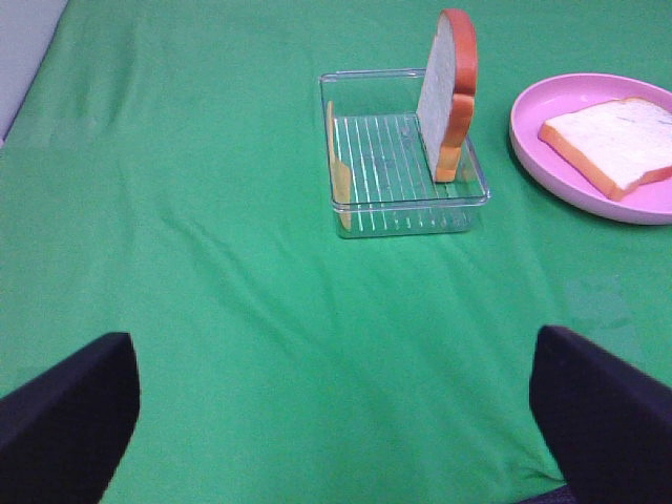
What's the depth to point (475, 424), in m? 0.358
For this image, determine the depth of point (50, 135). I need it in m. 0.540
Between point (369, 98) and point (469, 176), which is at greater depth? point (369, 98)
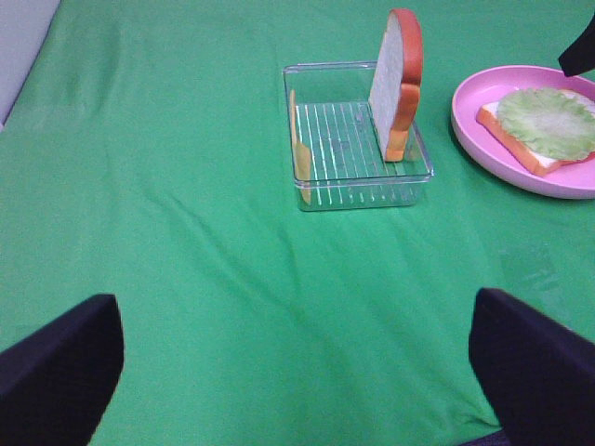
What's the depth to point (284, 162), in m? 0.505
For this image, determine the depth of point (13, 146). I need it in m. 0.511
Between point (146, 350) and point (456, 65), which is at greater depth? point (456, 65)
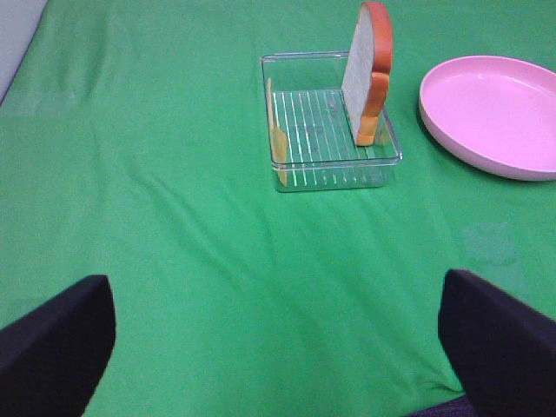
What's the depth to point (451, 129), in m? 0.518
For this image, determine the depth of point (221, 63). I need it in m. 0.602
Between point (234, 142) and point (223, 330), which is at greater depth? point (234, 142)
